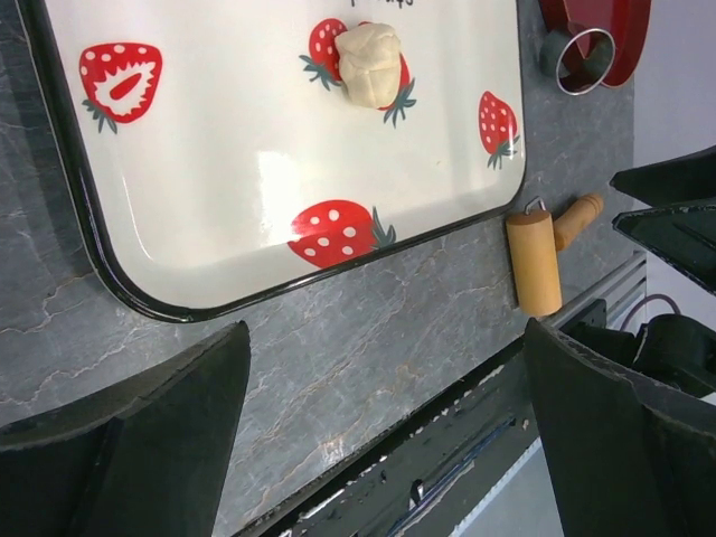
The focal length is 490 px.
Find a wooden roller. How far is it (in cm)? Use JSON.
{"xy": [529, 226], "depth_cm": 42.4}
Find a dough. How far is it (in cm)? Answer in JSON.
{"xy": [367, 45], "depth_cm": 27.0}
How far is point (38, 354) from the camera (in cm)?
19.1
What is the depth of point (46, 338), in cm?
19.2
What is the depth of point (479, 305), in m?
0.43
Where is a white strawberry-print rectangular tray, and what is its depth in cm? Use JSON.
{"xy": [252, 184], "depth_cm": 25.1}
